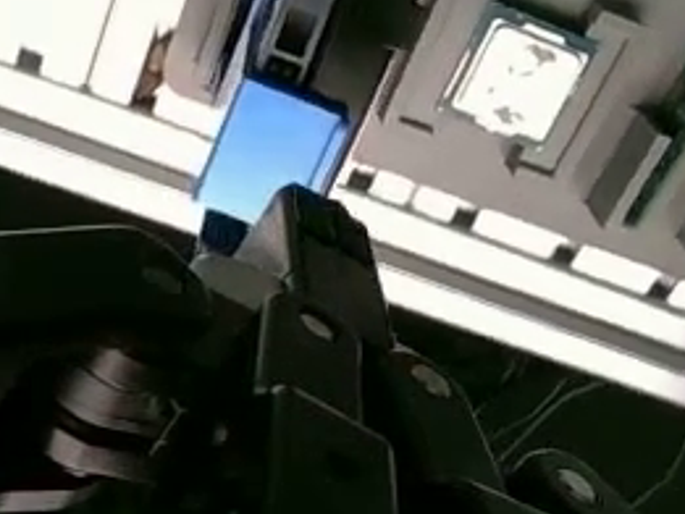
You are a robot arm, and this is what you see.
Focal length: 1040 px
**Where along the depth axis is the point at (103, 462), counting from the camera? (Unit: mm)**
110

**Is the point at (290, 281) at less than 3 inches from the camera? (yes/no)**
no

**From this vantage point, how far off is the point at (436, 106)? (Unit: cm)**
34

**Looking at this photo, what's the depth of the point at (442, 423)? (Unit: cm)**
12

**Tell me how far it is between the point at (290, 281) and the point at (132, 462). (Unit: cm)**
4

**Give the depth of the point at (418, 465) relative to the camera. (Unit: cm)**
11

